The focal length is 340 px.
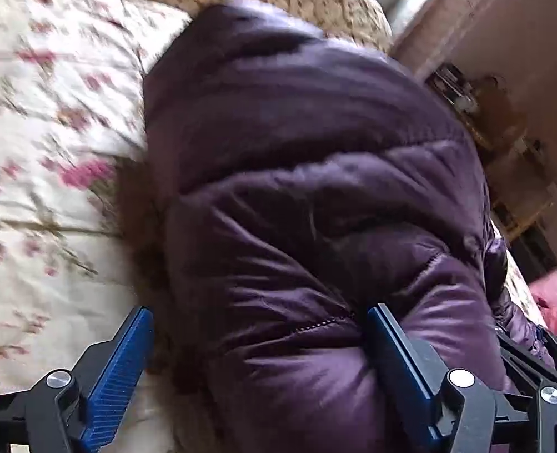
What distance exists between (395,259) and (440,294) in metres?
0.02

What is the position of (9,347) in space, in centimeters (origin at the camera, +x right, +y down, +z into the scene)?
(-9.7, 4.4, 9.0)

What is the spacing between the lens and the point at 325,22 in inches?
36.90

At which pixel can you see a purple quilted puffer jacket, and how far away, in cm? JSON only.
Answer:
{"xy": [315, 208], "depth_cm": 11.6}

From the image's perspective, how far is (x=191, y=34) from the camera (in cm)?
15.0

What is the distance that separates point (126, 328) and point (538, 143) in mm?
3029

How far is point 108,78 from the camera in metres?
0.21

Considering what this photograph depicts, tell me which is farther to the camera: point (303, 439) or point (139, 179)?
point (139, 179)

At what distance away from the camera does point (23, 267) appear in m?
0.11

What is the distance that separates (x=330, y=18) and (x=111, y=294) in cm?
107.9

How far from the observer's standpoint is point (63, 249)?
12.9 cm

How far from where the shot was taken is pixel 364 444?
0.08 meters

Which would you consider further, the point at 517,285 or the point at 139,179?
the point at 517,285

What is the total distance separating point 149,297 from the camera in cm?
14.3

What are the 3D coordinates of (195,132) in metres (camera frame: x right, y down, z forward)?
(-0.033, -0.038, 0.132)

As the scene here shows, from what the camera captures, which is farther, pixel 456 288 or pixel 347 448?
pixel 456 288

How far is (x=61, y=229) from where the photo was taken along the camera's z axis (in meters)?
0.13

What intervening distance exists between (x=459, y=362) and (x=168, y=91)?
0.17 metres
